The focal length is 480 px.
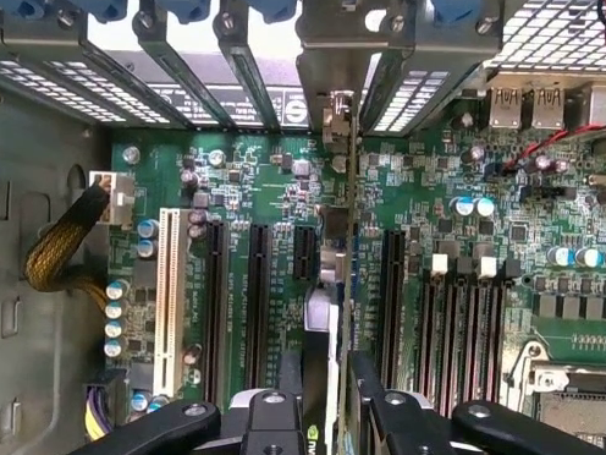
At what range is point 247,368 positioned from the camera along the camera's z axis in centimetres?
22.5

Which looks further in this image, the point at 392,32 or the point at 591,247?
the point at 591,247

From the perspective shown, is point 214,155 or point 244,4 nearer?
point 244,4

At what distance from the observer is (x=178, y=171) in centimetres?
23.1

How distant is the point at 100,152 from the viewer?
0.772ft

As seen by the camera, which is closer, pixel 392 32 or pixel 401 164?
pixel 392 32

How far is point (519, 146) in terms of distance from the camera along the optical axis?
225 millimetres

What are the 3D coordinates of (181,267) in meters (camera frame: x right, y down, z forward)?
(-0.057, 0.019, 0.223)

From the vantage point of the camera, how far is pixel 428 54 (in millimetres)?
121

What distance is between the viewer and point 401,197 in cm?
22.7

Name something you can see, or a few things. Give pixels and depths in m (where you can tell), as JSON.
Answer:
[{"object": "green motherboard", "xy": [507, 261], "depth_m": 0.206}, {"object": "thin green-and-black gpu card", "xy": [334, 346]}]

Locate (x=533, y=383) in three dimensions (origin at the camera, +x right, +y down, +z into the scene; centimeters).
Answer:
(10.6, 7.2, 22.1)

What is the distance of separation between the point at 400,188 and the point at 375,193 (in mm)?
12

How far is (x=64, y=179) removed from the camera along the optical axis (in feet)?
0.68

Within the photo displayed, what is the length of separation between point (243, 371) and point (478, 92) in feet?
0.53

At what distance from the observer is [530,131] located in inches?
8.57

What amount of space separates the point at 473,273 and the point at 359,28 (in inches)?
5.29

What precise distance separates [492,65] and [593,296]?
0.384 ft
